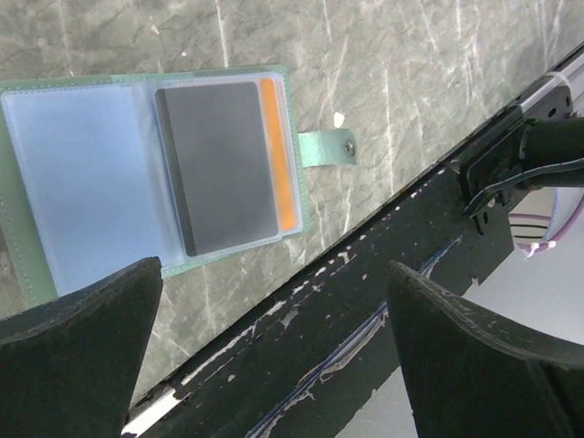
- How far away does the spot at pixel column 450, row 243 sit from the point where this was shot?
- About 34.1 cm.
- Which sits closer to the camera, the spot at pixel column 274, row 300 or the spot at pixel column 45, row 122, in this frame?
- The spot at pixel column 45, row 122.
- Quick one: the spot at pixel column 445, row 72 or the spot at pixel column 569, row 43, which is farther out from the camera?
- The spot at pixel column 569, row 43.
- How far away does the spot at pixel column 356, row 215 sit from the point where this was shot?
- About 28.4 cm.
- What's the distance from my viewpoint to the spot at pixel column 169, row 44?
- About 20.4 cm.
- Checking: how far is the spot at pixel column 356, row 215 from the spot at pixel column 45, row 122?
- About 19.6 cm.
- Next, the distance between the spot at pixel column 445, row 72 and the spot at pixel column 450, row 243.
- About 14.3 cm.
